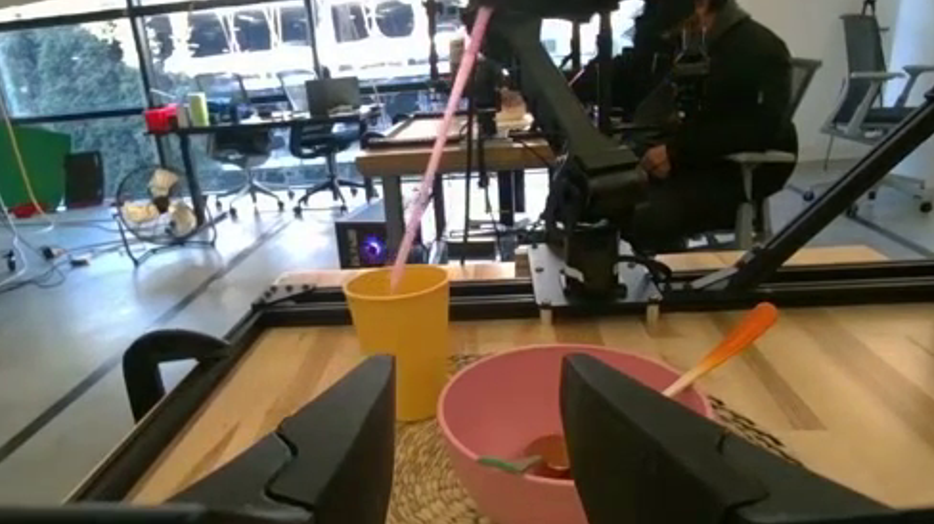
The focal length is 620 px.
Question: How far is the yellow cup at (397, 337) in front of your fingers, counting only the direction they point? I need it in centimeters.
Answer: about 31.0 centimeters

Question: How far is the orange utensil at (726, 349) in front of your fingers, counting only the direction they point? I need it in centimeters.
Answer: about 23.4 centimeters

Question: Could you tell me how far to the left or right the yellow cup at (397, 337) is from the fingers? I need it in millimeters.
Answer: left: 32 millimeters

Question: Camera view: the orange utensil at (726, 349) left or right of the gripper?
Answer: right

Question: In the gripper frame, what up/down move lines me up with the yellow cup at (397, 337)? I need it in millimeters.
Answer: down: 138 millimeters

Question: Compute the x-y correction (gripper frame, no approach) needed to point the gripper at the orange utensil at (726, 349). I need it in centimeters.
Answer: right: 16.8 centimeters; down: 11.0 centimeters

